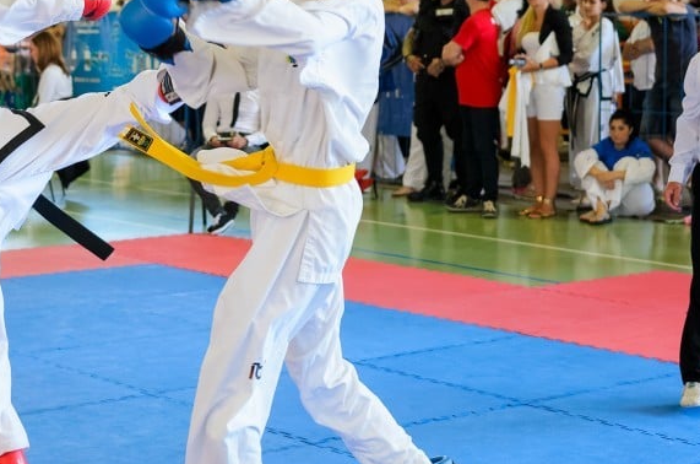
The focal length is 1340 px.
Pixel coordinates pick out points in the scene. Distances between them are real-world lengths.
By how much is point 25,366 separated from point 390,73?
680cm

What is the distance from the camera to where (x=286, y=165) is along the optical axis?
371 centimetres

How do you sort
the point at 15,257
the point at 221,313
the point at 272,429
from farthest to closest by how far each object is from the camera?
1. the point at 15,257
2. the point at 272,429
3. the point at 221,313

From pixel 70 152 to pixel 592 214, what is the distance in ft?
23.0

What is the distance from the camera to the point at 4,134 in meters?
4.29

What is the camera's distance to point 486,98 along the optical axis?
11.0 meters

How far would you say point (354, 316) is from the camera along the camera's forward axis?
7.48 metres

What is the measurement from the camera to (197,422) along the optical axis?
365 cm

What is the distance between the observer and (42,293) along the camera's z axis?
7.99 m

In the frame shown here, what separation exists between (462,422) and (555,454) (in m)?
0.51

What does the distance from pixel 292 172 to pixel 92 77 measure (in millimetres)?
12013

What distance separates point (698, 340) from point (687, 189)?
19.4 ft

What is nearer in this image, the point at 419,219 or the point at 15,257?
the point at 15,257

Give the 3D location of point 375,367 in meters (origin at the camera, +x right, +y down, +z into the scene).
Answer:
(0.12, 0.64, 6.33)

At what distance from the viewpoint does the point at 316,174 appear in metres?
3.70

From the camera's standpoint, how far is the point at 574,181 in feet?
38.8

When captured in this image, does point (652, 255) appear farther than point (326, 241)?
Yes

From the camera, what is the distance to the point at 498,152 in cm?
1259

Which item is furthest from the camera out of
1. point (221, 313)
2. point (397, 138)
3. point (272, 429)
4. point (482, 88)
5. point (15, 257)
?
point (397, 138)

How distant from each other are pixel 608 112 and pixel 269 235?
8.20 metres

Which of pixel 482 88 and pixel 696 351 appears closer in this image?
pixel 696 351

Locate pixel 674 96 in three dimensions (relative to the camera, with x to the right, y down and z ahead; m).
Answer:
(2.77, -1.16, 11.55)

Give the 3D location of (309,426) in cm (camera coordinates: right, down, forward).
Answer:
(-16, 77, 534)
